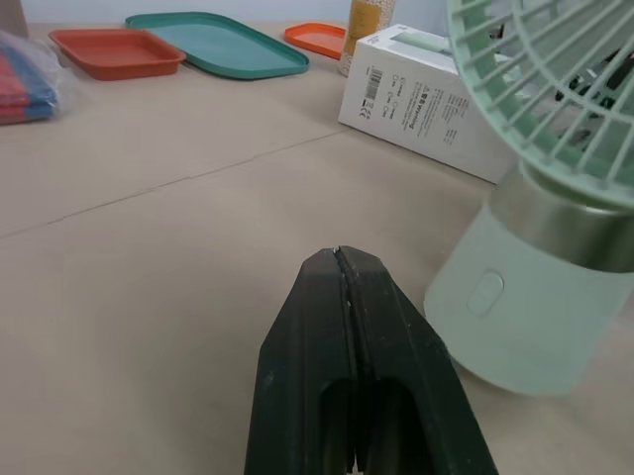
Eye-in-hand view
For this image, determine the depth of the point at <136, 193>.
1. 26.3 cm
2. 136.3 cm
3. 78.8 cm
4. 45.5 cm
1. 26.3 cm
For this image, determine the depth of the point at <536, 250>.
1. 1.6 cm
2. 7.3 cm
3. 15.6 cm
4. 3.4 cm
3. 15.6 cm
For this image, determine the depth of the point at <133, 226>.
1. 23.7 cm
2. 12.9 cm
1. 23.7 cm
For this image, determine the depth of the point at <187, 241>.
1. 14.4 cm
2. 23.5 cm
2. 23.5 cm
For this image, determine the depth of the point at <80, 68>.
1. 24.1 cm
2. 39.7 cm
2. 39.7 cm
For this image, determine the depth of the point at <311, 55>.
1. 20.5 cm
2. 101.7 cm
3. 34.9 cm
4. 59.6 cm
4. 59.6 cm
